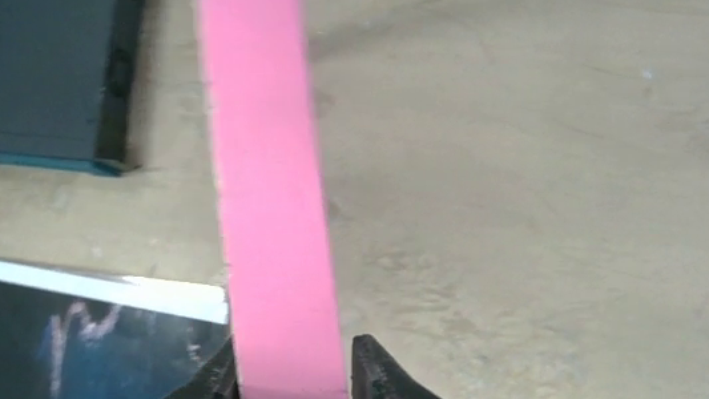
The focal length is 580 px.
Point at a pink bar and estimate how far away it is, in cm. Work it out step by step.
Position in the image: (253, 31)
Edge pixels: (229, 282), (331, 270)
Apparent size = √((331 − 229)² + (282 − 270)²) = 103 px
Physical size ≈ 2.0 cm
Distance = focal length × physical size ÷ apparent size = 580 × 2.0 ÷ 103 = 11.3 cm
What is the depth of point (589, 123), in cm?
39.7
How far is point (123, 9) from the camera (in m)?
0.441
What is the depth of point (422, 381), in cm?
41.8
